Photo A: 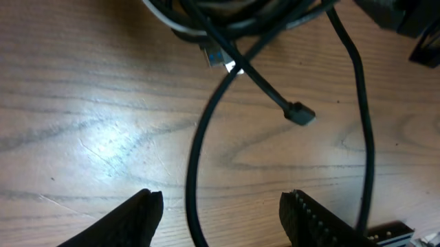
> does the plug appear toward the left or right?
Right.
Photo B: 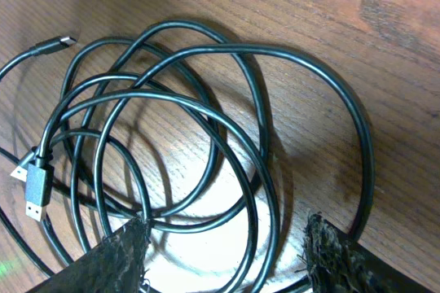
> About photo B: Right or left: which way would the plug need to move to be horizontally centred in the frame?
Right.
